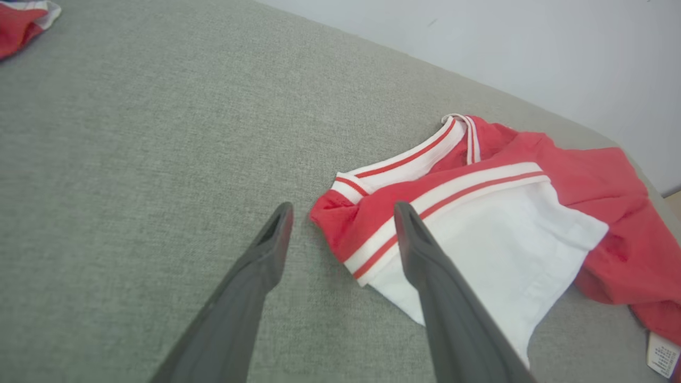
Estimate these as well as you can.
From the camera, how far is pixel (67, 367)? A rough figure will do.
4 inches.
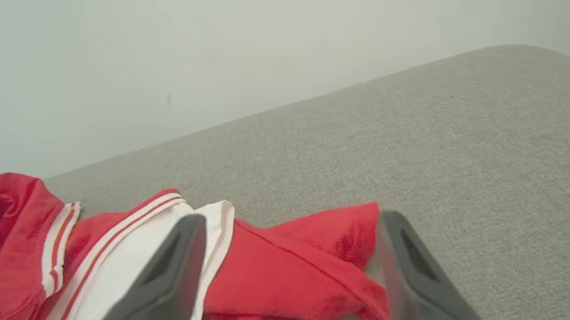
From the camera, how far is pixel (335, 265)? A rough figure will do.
8 inches.
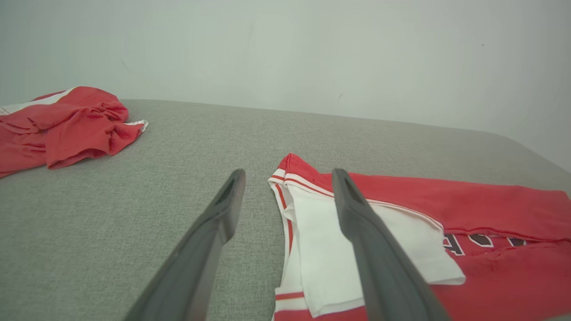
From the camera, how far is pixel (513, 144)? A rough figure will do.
19 inches.
